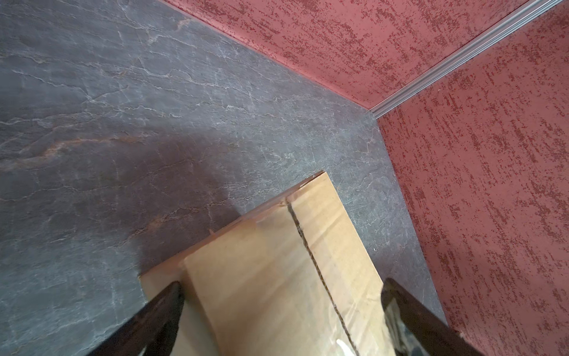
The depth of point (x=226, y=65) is 14.9in.
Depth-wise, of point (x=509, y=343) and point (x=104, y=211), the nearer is point (x=104, y=211).
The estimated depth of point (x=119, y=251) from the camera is 7.8in.
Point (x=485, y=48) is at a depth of 22.9in.
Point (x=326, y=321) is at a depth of 4.7in.
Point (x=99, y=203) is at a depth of 8.0in.
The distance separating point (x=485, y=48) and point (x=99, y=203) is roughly 37.1in.
